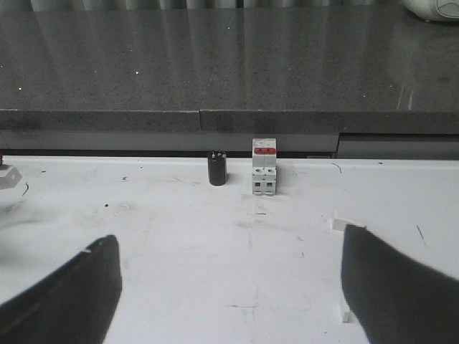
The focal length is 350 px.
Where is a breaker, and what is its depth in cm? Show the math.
Position in the image: (263, 150)
Opposite edges: (264, 138), (264, 193)
Size in the image = 193 - 138 = 55 px
Physical size ≈ 8.5 cm
Distance = focal length · physical size / size in the image = 350 · 8.5 / 55 = 54.1 cm
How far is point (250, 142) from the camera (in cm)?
60.7
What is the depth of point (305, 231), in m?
0.483
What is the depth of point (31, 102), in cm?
60.7
